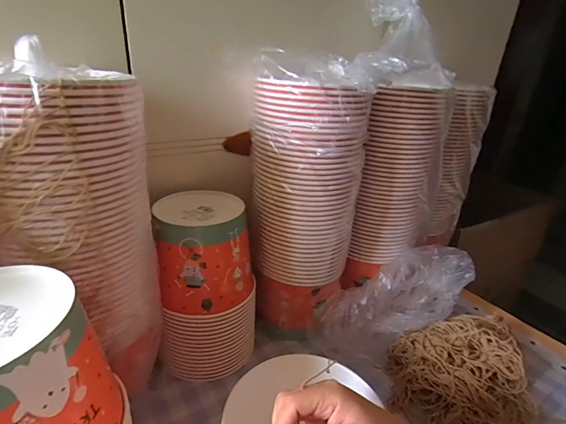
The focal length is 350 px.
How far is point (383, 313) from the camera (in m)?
0.53
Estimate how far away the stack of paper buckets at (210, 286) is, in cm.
53.5
